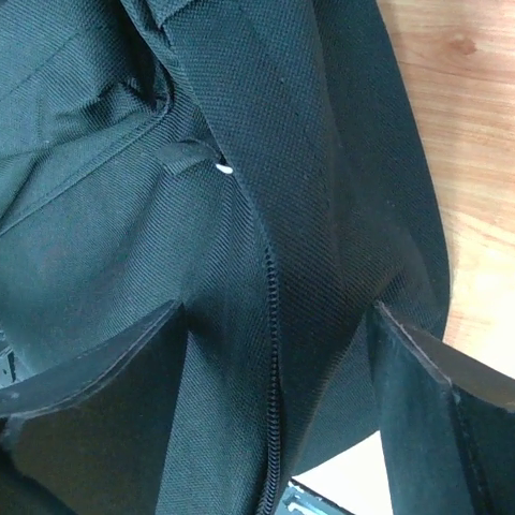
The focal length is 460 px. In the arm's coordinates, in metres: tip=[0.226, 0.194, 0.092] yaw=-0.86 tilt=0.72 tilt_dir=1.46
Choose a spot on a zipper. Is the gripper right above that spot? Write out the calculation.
Zipper: at (275, 396)
Where the gripper would land: (257, 310)
Offset right in the image ≈ 0.022 m
Offset up in the image ≈ -0.008 m
Image right, in the arm's axes = (cos(yaw), sin(yaw)) = (cos(-0.86), sin(-0.86)) = (0.652, -0.758)
Image up, in the arm's axes = (-sin(yaw), cos(yaw)) = (0.758, 0.652)
Move = offset right · image right + offset up · image up = 0.022 · (0.652, -0.758) + (-0.008) · (0.758, 0.652) = (0.008, -0.022) m
Goal = tip + move = (0.226, 0.194) + (0.008, -0.022) = (0.234, 0.172) m
Distance to move = √(0.008² + (-0.022)²) = 0.023 m
Lined up (within 0.02 m)? 0.023 ≥ 0.02, so no
